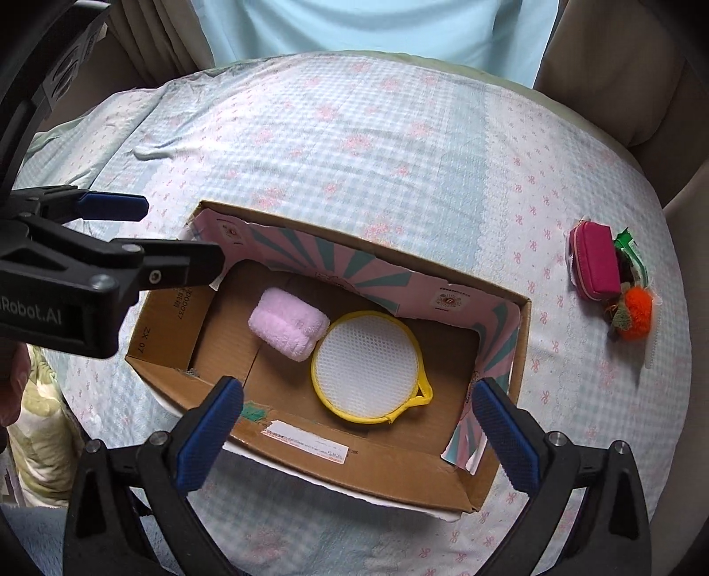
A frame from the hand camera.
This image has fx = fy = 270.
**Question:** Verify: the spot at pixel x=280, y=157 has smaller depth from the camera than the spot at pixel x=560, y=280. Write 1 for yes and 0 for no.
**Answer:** 0

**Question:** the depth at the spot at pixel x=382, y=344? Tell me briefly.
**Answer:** Roughly 25.3 cm from the viewpoint.

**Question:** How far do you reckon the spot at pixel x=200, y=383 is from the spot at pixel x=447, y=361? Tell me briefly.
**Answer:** About 25.3 cm, straight-line.

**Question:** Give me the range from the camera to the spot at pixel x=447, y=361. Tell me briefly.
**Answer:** Somewhere near 26.0 cm.

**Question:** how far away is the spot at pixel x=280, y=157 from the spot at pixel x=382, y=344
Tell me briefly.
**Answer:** Approximately 32.1 cm.

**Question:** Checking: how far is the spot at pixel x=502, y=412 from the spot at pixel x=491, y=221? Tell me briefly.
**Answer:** Roughly 29.6 cm in a straight line.

